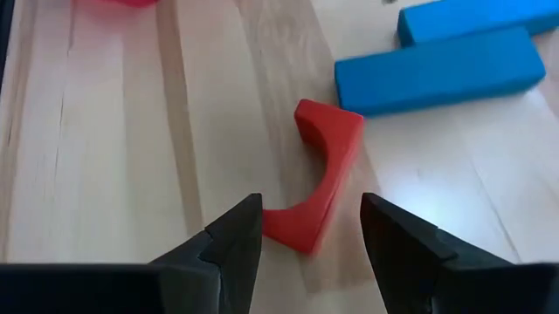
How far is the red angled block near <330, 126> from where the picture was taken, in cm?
About 12.2 centimeters.
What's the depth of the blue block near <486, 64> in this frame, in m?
0.129 meters, roughly.
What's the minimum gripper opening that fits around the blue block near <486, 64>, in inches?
roughly 1.2 inches
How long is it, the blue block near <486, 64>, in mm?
Somewhere around 90 millimeters.
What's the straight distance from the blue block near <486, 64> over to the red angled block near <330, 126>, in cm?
7.9 centimeters or so.
